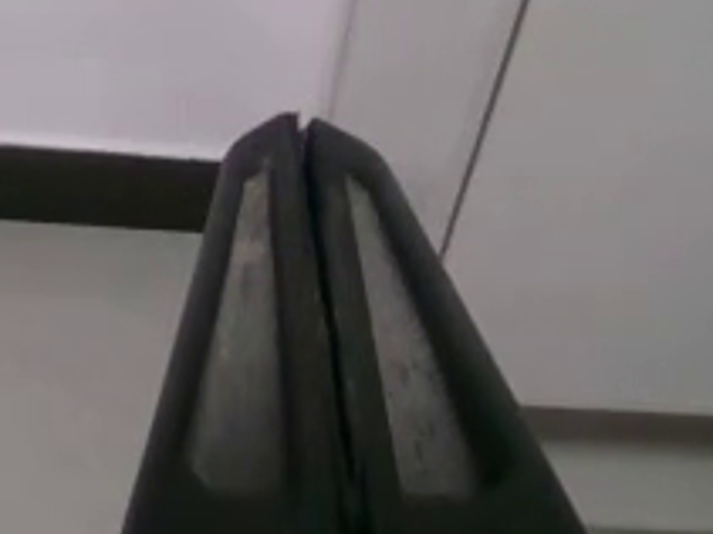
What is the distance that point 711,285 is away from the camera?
641 mm

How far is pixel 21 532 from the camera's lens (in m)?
0.715

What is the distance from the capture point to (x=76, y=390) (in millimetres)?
794

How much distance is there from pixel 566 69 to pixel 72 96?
44.0 centimetres

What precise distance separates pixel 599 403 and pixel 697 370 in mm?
61

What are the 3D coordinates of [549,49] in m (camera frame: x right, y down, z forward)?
(0.084, -0.099, 0.504)

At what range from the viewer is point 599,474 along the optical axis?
2.749ft

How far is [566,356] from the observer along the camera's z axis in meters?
0.670

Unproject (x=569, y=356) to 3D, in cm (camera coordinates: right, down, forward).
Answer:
(12.1, 5.2, 67.0)

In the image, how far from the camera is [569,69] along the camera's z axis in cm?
51.4

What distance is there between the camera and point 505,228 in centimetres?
58.2

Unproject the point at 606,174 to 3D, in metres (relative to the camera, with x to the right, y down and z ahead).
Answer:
(0.121, -0.047, 0.566)

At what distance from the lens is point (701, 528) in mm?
849

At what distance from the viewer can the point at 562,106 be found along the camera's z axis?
1.739 ft
